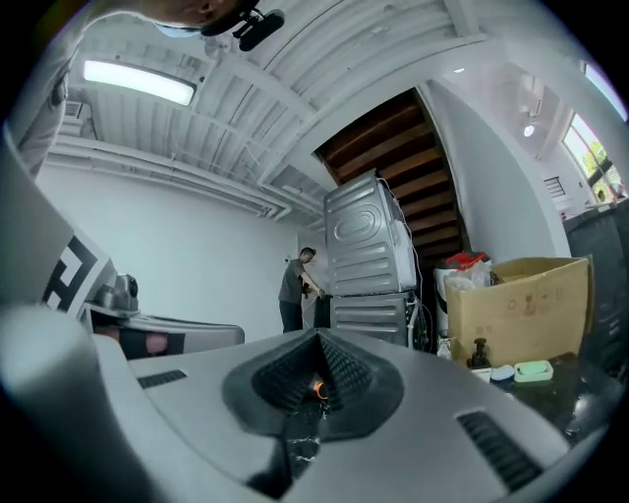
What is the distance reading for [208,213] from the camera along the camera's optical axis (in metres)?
1.770

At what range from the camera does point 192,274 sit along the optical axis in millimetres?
1494

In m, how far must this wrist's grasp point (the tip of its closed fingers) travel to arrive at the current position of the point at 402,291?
0.794

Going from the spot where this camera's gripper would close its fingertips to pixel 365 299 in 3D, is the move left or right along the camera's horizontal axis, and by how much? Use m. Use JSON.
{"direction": "right", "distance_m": 0.293}

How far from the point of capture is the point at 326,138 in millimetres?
1265

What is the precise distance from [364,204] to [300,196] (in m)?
1.430

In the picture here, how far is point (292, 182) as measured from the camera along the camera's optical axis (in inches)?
83.73

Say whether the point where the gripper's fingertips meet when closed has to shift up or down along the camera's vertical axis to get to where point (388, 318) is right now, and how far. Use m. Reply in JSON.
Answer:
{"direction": "down", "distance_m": 0.294}

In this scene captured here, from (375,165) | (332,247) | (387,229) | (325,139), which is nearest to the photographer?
(387,229)

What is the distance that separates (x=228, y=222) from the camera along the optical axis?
6.456 ft

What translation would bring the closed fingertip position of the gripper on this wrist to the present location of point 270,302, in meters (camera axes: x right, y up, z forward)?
(-0.713, -0.676, 2.095)

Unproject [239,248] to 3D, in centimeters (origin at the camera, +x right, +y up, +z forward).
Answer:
(-113.2, 10.4, 202.2)

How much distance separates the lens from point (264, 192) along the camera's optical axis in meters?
1.997

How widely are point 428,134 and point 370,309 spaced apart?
171.5 cm

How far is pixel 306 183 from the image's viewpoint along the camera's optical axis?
2194 mm

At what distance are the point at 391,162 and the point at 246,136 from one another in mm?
1616

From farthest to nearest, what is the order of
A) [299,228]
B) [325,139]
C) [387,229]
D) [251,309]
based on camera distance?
[299,228]
[251,309]
[325,139]
[387,229]

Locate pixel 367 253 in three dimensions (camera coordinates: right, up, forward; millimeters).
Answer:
(306, 8, 885)

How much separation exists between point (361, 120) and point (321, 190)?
4.100 feet

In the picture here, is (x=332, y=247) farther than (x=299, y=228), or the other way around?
(x=299, y=228)

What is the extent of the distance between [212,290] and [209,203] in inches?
47.59

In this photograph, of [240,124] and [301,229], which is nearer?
[240,124]

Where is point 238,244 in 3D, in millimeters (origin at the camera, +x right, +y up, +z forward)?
(-1149, 162, 2020)

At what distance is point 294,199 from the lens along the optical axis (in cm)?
213.3

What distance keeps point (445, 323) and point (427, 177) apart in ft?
5.049

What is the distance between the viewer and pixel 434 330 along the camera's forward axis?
41.55 inches

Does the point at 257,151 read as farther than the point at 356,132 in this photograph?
Yes
